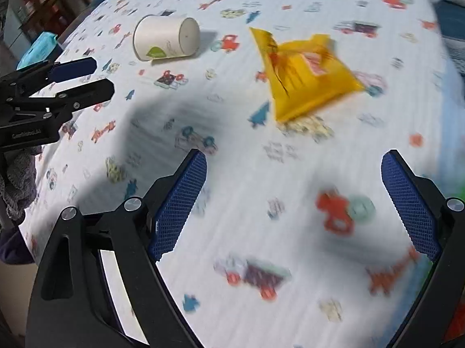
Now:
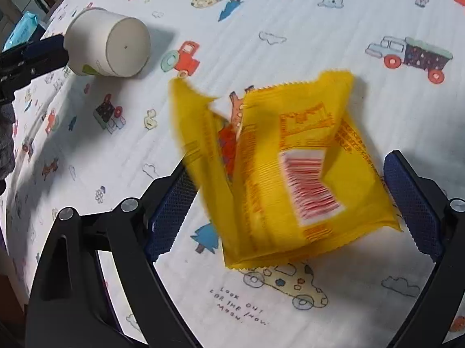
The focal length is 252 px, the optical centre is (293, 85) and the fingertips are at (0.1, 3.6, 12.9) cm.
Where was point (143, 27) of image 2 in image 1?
[197, 25]
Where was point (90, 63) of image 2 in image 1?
[159, 45]
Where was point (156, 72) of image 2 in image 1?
[208, 53]
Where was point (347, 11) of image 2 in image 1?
[322, 12]
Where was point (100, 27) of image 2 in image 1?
[170, 22]
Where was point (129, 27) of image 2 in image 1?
[189, 24]
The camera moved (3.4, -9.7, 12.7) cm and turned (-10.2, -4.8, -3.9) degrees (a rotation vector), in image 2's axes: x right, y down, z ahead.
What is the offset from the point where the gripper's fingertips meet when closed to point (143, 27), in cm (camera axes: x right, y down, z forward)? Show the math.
Match in image 1: (197, 25)
Lens distortion: too large to triangulate
Depth by eye ≈ 19.2 cm
Right of the camera ≈ -13.4 cm
Down from the camera ≈ -5.2 cm
From the fingertips = (right, down, depth) - fingertips = (-13.4, -5.2, 19.2) - (0.1, 3.6, 12.9) = (-13.5, -8.8, 6.3) cm
Between the fingers? no
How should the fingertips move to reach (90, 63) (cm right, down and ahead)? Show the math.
Match in image 1: (159, 45)
Lens distortion: too large to triangulate
Depth by eye ≈ 16.9 cm
Right of the camera ≈ -18.1 cm
Down from the camera ≈ -1.9 cm
From the fingertips = (right, down, depth) - fingertips = (-18.1, -1.9, 16.9) - (0.1, 3.6, 12.9) = (-18.2, -5.5, 4.0) cm
Between the fingers? no
